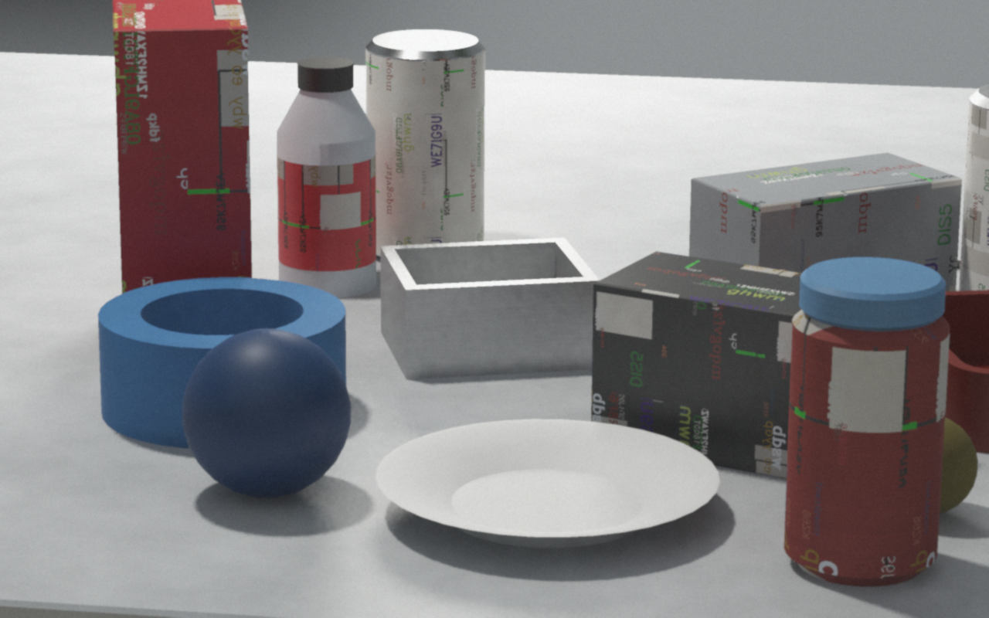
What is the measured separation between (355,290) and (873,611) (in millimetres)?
486

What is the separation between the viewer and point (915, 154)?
1848 millimetres

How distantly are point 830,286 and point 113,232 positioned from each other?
25.29 inches

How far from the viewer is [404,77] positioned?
5.091 feet

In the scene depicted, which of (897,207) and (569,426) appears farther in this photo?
(897,207)

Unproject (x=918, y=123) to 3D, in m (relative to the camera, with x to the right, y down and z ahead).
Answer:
(0.287, -0.126, 1.936)

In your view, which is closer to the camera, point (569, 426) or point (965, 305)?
point (569, 426)

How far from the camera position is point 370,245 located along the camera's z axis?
1531 millimetres

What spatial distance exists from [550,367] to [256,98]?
0.646m

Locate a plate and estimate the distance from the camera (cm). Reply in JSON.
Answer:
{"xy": [547, 480], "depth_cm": 124.5}

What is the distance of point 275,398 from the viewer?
119.5 cm

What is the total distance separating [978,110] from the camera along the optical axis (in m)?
1.446

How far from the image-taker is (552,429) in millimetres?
1279

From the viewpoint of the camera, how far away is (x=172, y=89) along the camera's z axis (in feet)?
4.528

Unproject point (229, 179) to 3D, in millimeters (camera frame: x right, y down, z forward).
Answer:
(-129, -63, 1397)

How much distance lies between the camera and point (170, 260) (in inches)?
55.29

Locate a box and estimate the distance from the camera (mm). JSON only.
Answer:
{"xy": [182, 140], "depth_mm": 1388}

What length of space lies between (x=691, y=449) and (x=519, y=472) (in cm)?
7.6

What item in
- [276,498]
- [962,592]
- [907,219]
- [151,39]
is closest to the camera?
[962,592]
